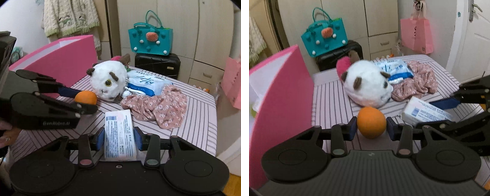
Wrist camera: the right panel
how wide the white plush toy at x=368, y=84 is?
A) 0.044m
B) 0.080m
B)
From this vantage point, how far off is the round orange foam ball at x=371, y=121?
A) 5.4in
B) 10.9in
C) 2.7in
A)
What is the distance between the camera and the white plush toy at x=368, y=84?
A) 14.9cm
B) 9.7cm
A)
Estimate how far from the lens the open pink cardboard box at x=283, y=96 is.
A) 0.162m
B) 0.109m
B)
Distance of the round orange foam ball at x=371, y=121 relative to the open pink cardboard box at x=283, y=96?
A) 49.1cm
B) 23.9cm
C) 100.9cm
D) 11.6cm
D)
